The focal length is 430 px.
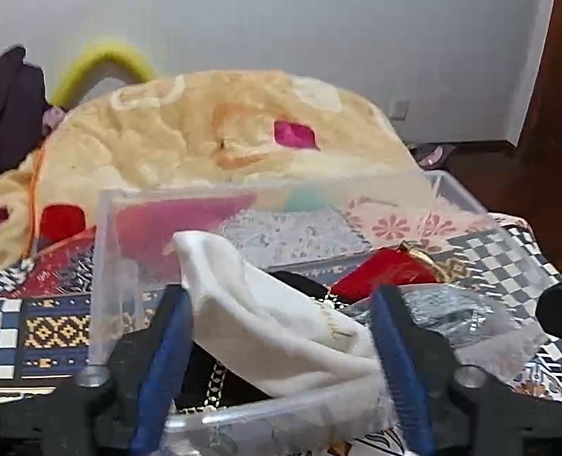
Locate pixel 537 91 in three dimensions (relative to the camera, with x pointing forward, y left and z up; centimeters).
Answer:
(201.1, -144.8, 73.4)

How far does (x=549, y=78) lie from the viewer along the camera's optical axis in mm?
1906

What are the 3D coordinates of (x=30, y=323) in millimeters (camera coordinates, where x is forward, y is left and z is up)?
(254, 171, -69)

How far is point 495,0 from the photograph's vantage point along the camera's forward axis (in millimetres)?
1714

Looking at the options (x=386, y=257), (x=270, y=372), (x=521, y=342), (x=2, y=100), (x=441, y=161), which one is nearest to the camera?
(x=270, y=372)

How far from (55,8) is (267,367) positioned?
1496mm

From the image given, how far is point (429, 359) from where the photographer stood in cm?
8.7

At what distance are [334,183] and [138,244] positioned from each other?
0.143 metres

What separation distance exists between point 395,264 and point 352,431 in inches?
5.75

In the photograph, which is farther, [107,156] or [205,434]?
[107,156]

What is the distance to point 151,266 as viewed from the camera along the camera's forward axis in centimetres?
29.4

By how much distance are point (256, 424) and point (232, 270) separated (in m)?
0.067

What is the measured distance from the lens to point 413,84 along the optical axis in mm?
1857

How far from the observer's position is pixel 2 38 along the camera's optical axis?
3.805 ft

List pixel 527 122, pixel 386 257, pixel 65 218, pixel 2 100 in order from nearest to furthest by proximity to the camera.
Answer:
pixel 386 257 → pixel 65 218 → pixel 2 100 → pixel 527 122

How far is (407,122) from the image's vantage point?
1972mm

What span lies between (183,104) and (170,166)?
14.2 cm

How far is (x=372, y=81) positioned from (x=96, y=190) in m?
1.466

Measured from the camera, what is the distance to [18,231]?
1.699 feet

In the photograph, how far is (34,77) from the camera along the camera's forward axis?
778mm

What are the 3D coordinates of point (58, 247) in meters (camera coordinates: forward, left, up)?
(0.425, 0.242, -0.026)

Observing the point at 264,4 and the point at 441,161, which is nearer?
the point at 264,4

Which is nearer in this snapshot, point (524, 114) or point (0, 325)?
point (0, 325)
